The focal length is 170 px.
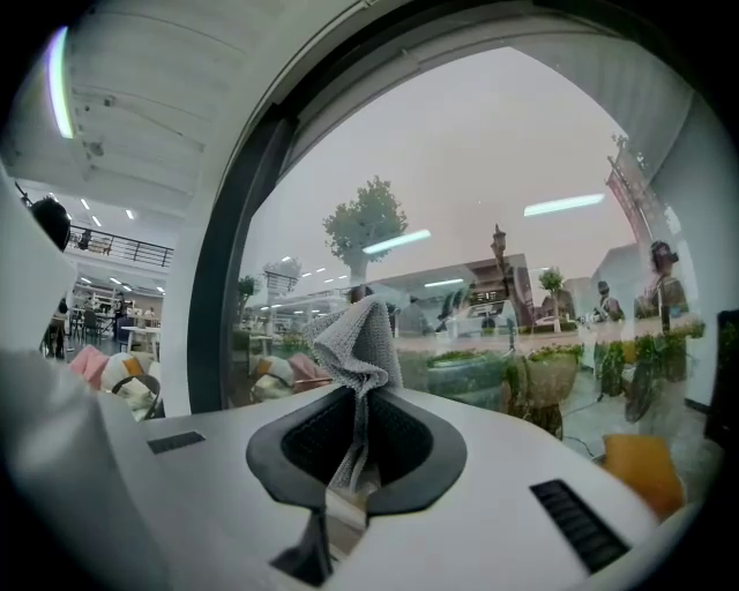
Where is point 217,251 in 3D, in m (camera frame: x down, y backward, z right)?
(-0.176, -0.541, -0.580)

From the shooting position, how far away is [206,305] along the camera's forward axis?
1.630 ft

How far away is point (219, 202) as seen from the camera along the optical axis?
1.792ft

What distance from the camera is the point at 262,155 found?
673mm

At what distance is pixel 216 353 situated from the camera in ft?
1.64

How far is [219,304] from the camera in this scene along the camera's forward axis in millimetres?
533

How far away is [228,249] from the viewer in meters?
0.57

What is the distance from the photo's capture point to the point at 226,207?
56.8 cm

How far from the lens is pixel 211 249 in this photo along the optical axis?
1.722 ft

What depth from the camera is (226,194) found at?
0.57m
